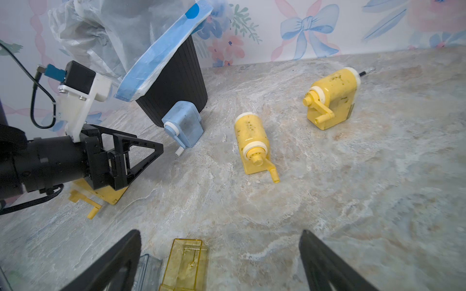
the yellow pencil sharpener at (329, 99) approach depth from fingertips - 20.5 cm.
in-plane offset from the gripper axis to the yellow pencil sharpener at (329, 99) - Right: 17.0 cm / up: 3.3 cm.
